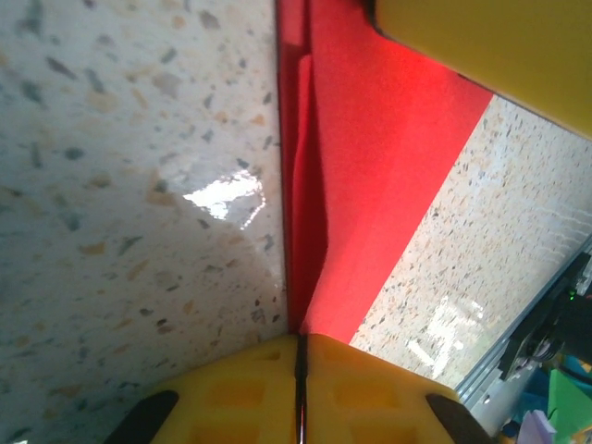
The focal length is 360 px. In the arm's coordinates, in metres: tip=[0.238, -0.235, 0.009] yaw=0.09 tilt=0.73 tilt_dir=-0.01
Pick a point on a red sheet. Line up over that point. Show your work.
Red sheet: at (379, 120)
Spot straight below the gripper: (296, 350)
Error right in the image ≈ 0.023 m
Error up in the image ≈ 0.056 m
Image right, in the arm's axes = (cos(yaw), sin(yaw)) = (cos(0.09), sin(0.09)) = (0.996, 0.090)
Image up, in the arm's axes = (-sin(yaw), cos(yaw)) = (-0.090, 0.996)
Move = error right × image right + error up × image up = 0.023 × (0.996, 0.090) + 0.056 × (-0.090, 0.996) = (0.018, 0.058) m
New position = tip + move = (0.238, -0.235) + (0.018, 0.058) = (0.256, -0.177) m
Length of the move = √(0.018² + 0.058²) = 0.061 m
Lined up already (within 0.02 m)? 0.061 ≥ 0.02, so no
